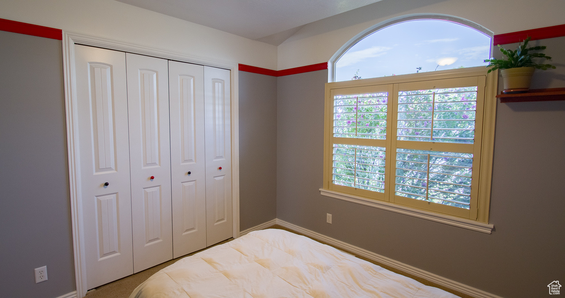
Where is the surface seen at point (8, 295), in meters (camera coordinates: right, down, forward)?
(-1.95, 1.04, 1.84)

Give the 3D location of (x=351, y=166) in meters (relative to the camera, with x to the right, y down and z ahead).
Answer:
(0.74, 0.19, 2.81)

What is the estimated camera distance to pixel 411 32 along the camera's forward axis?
2.40 metres

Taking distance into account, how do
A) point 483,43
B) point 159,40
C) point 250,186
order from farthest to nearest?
point 250,186
point 159,40
point 483,43

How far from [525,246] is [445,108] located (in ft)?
3.84

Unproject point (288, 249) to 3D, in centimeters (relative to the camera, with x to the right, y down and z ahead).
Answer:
(4, 68, 176)

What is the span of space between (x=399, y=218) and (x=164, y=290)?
2.06 meters

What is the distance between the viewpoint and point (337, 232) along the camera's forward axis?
2982 mm

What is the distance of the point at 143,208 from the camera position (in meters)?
2.43

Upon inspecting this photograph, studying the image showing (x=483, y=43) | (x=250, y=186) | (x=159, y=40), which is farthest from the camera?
(x=250, y=186)

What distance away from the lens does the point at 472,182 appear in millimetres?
2072

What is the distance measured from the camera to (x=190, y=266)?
155 centimetres

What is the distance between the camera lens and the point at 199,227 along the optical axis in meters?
2.83

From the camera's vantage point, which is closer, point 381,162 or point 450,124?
point 450,124

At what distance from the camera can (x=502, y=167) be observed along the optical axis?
1980 millimetres

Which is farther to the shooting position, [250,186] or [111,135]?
[250,186]

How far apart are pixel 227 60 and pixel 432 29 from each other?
80.8 inches

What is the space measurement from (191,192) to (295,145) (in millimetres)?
1370

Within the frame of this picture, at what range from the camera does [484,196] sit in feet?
6.70

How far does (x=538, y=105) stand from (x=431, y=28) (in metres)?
1.01

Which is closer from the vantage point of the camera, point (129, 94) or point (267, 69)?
point (129, 94)

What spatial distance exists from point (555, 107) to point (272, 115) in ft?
8.62

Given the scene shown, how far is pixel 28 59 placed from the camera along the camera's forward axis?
1826 mm
